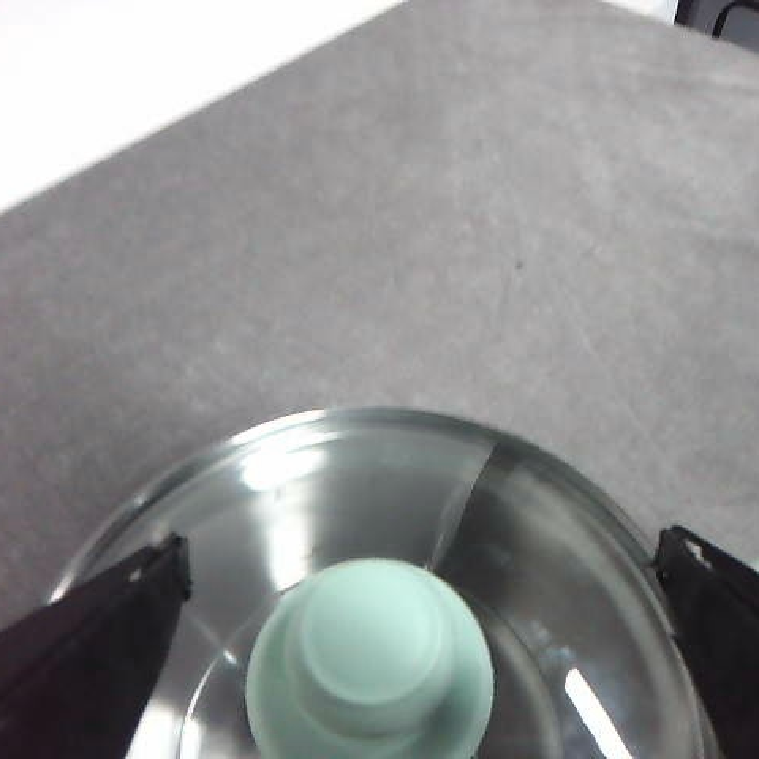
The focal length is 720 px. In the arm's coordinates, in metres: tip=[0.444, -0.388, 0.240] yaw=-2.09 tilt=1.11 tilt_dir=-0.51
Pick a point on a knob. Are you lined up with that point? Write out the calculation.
Knob: pixel (369, 666)
Spot straight below the gripper: (431, 606)
Error right in the image ≈ -0.011 m
Error up in the image ≈ -0.011 m
Image right, in the arm's axes = (cos(yaw), sin(yaw)) = (cos(-2.09), sin(-2.09)) = (-0.496, -0.868)
Image up, in the arm's axes = (-sin(yaw), cos(yaw)) = (0.868, -0.496)
Move = error right * image right + error up * image up = -0.011 * (-0.496, -0.868) + (-0.011) * (0.868, -0.496) = (-0.004, 0.015) m
Goal = tip + move = (0.444, -0.388) + (-0.004, 0.015) = (0.440, -0.373) m
Length of the move = sqrt((-0.004)^2 + 0.015^2) = 0.016 m
Lined up (within 0.02 m)? 0.016 < 0.02, so yes
